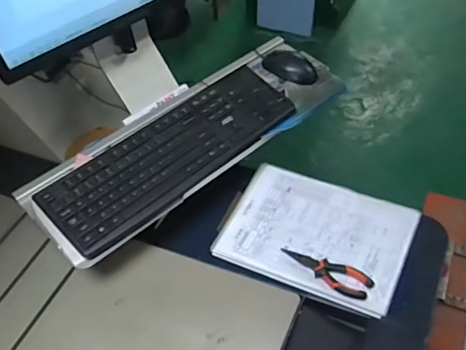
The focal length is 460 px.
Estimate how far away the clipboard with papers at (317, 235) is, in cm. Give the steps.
Opposite edges: (232, 209), (402, 269)
Real size ≈ 31.2 cm
Size in pixels = √((402 - 232)² + (269 - 209)²) = 180 px
Distance = focal length × real size / size in pixels = 460 × 31.2 / 180 = 79.7 cm
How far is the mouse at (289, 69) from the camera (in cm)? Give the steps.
Opposite edges: (266, 54), (315, 82)
Real size ≈ 11.1 cm
Size in pixels = √((315 - 266)² + (82 - 54)²) = 56 px
Distance = focal length × real size / size in pixels = 460 × 11.1 / 56 = 91.2 cm
